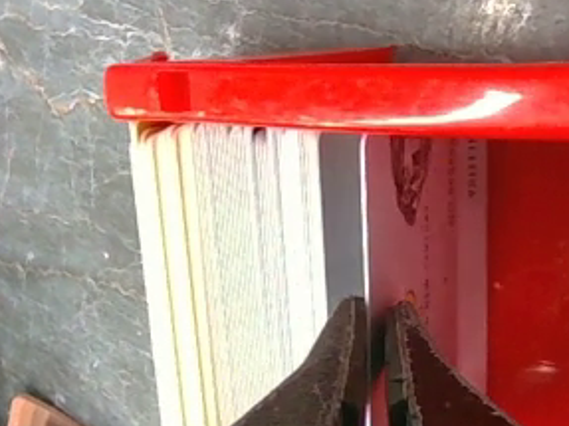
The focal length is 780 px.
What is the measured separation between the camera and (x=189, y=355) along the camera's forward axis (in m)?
0.151

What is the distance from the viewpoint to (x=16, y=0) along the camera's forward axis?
27.3 centimetres

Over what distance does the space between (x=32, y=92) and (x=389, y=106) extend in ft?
0.653

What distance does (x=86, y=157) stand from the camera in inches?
10.72

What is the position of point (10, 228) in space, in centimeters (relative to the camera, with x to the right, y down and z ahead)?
(-10.1, 0.6, 30.4)

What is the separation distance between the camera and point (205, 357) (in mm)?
150

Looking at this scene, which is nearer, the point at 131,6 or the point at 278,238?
the point at 278,238

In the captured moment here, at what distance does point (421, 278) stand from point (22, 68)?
0.603 feet

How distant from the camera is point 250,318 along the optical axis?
0.144 metres

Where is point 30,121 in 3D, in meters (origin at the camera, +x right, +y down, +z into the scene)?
(-0.087, -0.032, 0.283)

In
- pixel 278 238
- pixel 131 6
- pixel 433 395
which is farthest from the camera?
pixel 131 6

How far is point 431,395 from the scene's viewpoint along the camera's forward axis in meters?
0.095

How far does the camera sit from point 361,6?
7.94 inches

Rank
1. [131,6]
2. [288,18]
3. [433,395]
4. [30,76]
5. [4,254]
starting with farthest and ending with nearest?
[4,254] → [30,76] → [131,6] → [288,18] → [433,395]

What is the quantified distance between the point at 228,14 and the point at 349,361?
0.466 ft

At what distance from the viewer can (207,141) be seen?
138 millimetres

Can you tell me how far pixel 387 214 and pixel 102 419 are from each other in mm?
201

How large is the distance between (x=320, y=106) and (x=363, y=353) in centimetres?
3.8

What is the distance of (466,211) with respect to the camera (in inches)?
6.71

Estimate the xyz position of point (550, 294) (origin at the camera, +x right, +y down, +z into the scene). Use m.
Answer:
(0.063, 0.019, 0.179)

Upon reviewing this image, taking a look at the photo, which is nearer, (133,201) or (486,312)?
(486,312)
